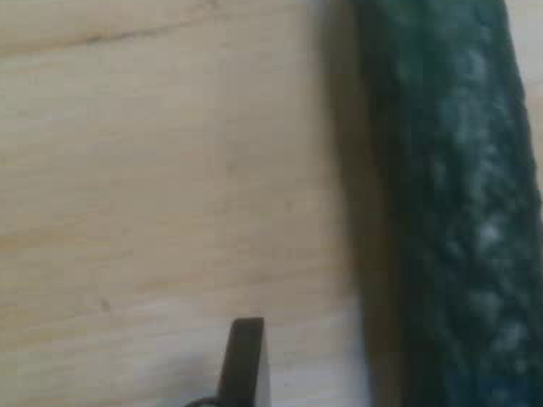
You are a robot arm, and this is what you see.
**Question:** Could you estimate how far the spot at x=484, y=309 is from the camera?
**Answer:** About 0.187 m.

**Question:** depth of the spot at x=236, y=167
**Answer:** About 0.224 m.

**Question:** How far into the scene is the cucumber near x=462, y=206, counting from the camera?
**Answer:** About 0.189 m.

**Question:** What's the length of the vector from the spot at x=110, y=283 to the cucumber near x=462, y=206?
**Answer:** About 0.089 m.

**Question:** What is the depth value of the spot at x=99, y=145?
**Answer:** About 0.224 m.

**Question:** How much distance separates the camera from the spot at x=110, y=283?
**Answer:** About 0.219 m.

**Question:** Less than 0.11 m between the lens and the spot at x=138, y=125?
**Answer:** No.

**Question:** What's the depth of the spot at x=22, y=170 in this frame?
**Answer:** About 0.222 m.

